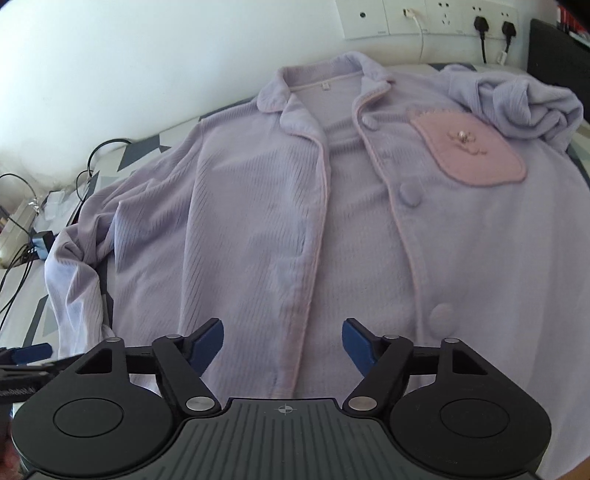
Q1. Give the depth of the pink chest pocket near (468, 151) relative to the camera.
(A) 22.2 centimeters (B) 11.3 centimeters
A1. (A) 22.2 centimeters

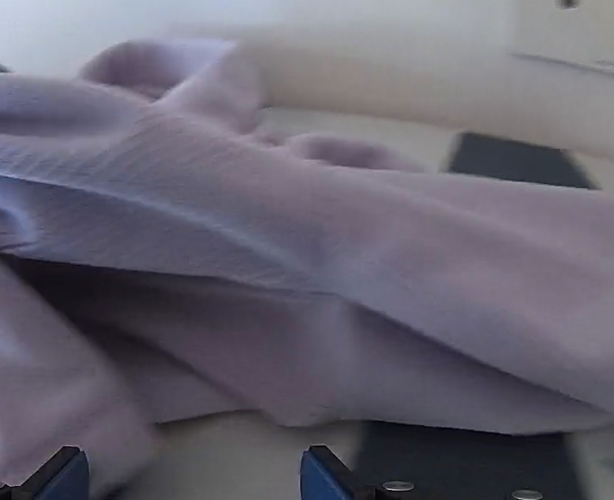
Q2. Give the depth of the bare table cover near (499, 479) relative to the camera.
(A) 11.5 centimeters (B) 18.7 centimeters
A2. (B) 18.7 centimeters

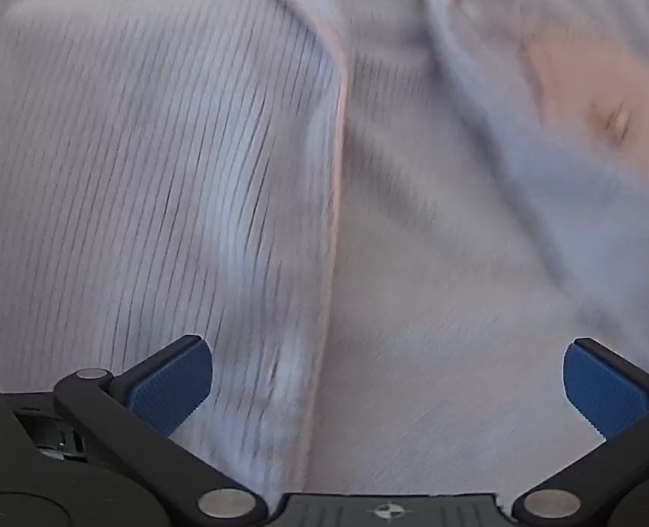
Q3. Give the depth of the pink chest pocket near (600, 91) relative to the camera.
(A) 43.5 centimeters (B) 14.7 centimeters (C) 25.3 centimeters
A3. (C) 25.3 centimeters

